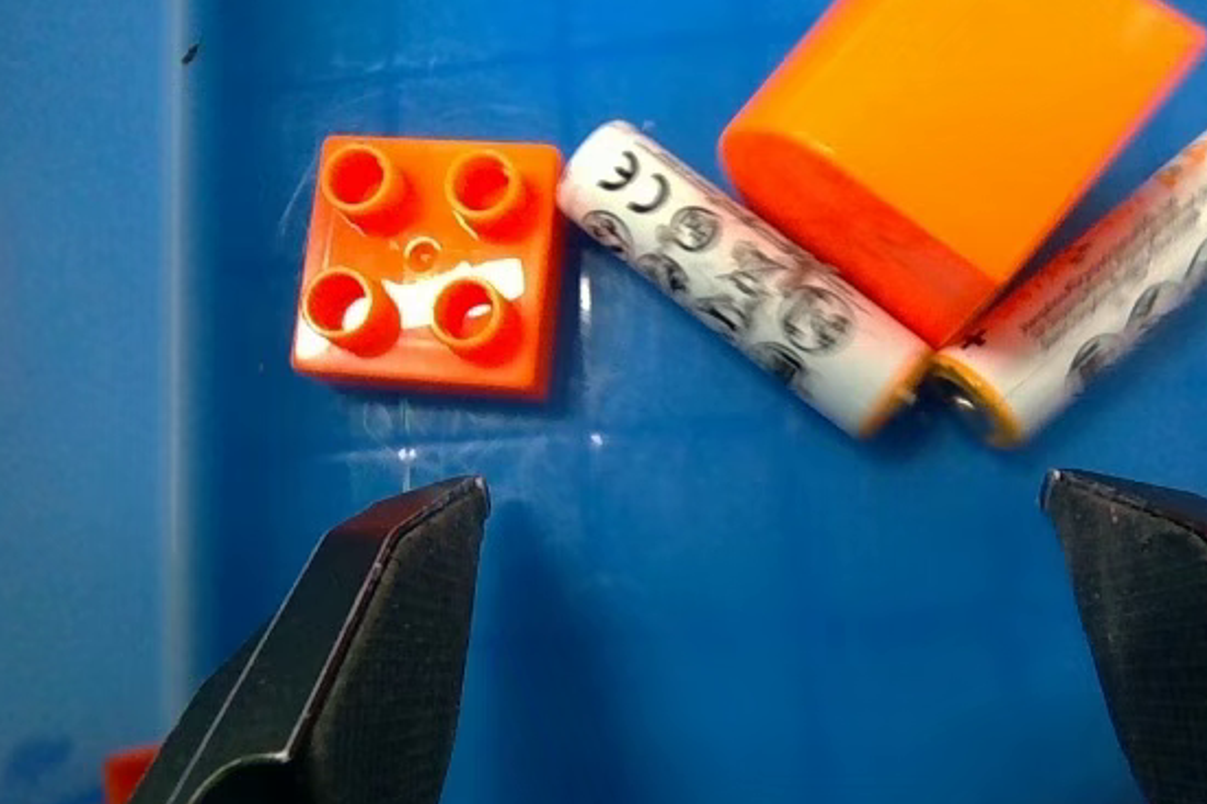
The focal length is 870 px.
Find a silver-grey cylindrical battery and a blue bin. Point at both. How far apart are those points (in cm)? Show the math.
Silver-grey cylindrical battery: at (1085, 309), depth ≈ 10.3 cm
Blue bin: at (783, 726), depth ≈ 10.9 cm
Difference in the image plane ≈ 6.3 cm
Depth difference = 10.9 - 10.3 = 0.6 cm
Distance = sqrt(difference in the image plane^2 + depth difference^2) = sqrt(6.3^2 + 0.6^2) = 6.3 cm
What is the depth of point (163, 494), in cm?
11.4
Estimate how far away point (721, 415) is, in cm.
11.6
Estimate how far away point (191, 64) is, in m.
0.126
